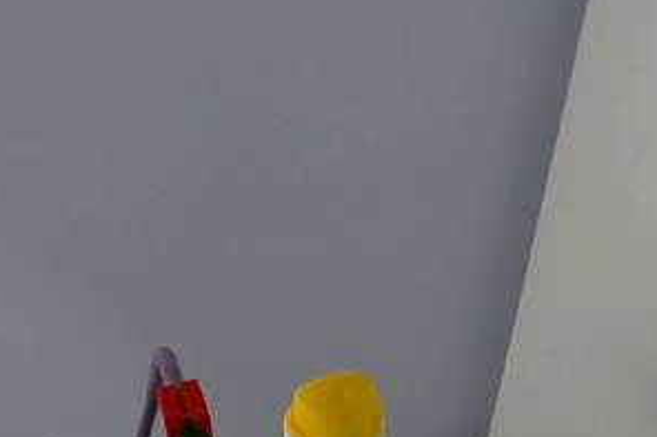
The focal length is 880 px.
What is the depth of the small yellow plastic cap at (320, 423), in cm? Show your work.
Actual span: about 1.2 cm
Edge pixels: (285, 423), (382, 423)
Span in the image = 382 - 285 = 97 px
Depth = focal length * actual span / span in the image = 880 * 1.2 / 97 = 10.9 cm
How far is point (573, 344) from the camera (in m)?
0.622
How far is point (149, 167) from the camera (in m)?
0.680
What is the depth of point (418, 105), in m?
0.691
